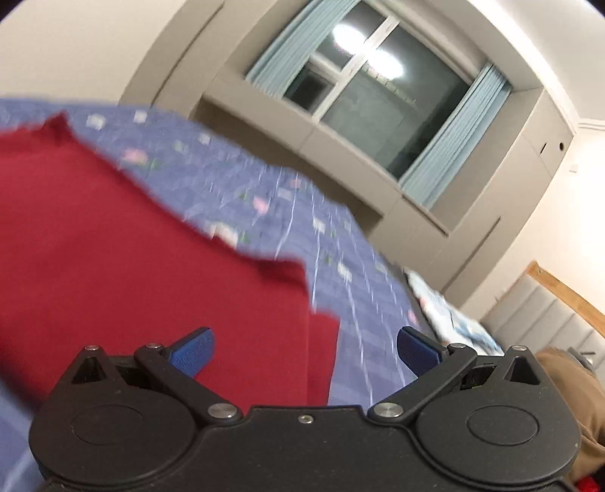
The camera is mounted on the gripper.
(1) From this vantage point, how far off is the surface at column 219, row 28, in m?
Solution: roughly 1.196 metres
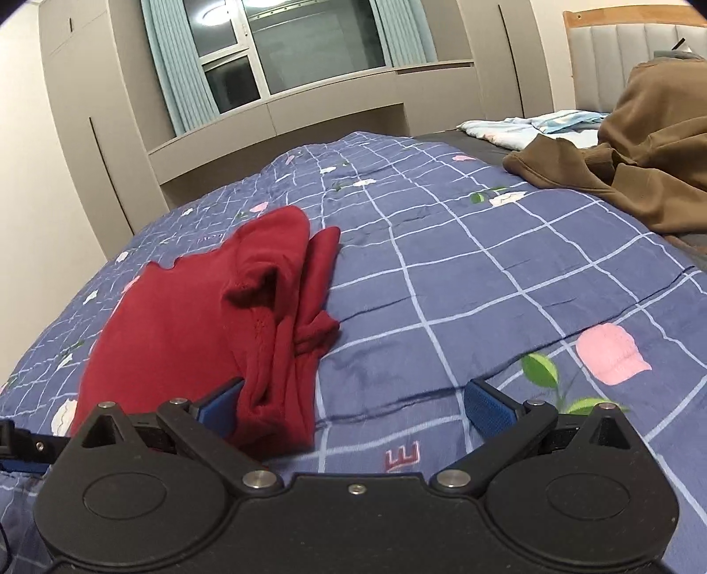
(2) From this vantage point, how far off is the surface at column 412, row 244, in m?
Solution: roughly 0.281 metres
